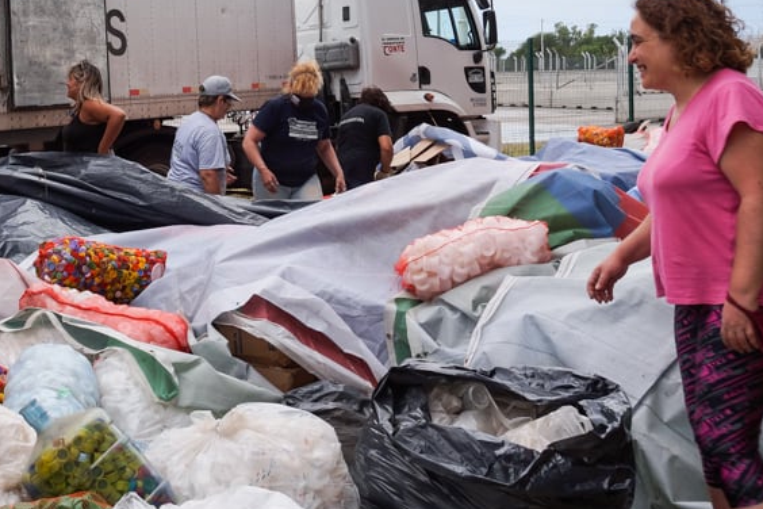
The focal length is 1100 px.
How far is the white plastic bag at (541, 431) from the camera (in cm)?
290.4
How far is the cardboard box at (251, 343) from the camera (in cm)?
424.6
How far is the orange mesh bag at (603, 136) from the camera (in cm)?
903.5
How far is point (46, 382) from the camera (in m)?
3.543
